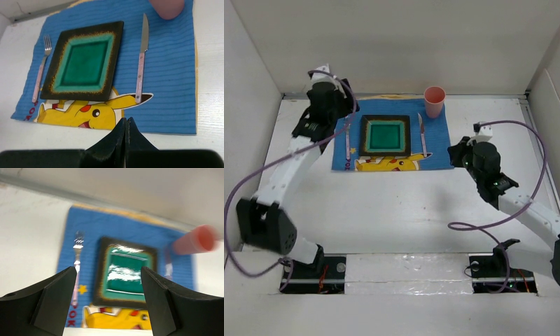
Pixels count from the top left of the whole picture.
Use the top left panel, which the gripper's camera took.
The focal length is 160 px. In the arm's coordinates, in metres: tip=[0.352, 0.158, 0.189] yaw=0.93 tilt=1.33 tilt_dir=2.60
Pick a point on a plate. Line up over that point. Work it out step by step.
Plate: at (84, 60)
Going straight down, the gripper lands at: (166, 147)
Gap right in the image ≈ -0.184 m
Gap up in the image ≈ 0.225 m
Image right, in the arm's axes = (cos(yaw), sin(yaw)) = (cos(0.93), sin(0.93)) = (0.598, 0.802)
Image up, in the arm's axes = (-sin(yaw), cos(yaw)) = (-0.802, 0.598)
Move = gap right × image right + gap up × image up = -0.184 × (0.598, 0.802) + 0.225 × (-0.802, 0.598) = (-0.290, -0.013) m
Goal = tip + move = (0.352, 0.158) + (-0.290, -0.013) = (0.062, 0.145) m
Distance to move = √((-0.290)² + (-0.013)²) = 0.290 m
Lined up before moving (within 0.02 m)? 0.290 ≥ 0.02, so no
